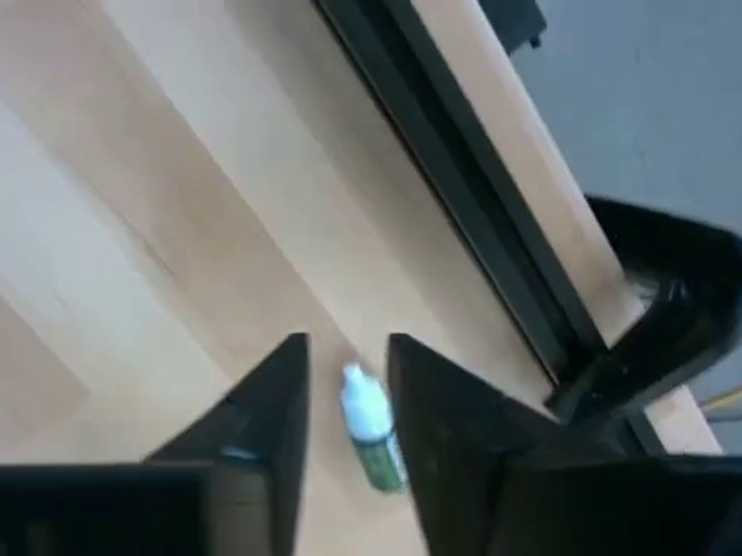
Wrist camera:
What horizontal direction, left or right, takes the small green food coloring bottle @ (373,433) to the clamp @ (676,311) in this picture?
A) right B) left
A

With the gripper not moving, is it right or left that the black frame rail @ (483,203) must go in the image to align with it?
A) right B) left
B

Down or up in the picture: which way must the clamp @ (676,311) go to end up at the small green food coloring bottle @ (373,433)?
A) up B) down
B

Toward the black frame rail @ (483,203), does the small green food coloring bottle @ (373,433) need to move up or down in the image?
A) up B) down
A

